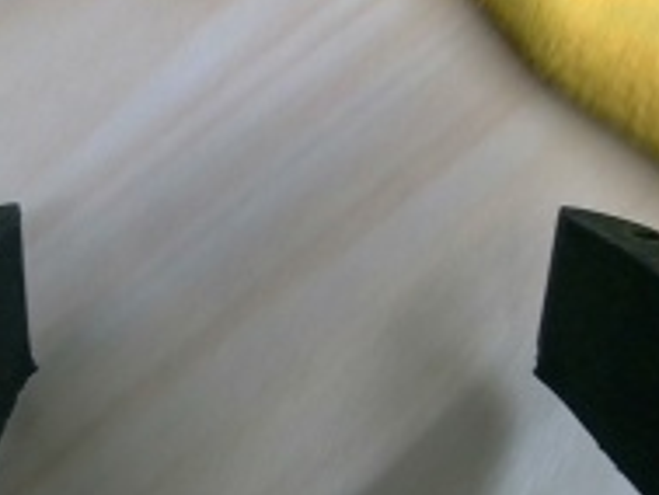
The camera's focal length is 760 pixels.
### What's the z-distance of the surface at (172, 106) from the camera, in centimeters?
12.6 cm

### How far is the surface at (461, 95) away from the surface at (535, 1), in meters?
0.021 m

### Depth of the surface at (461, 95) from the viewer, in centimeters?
13.8 cm

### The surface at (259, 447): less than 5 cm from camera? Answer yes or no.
no

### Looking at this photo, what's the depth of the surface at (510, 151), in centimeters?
13.5 cm

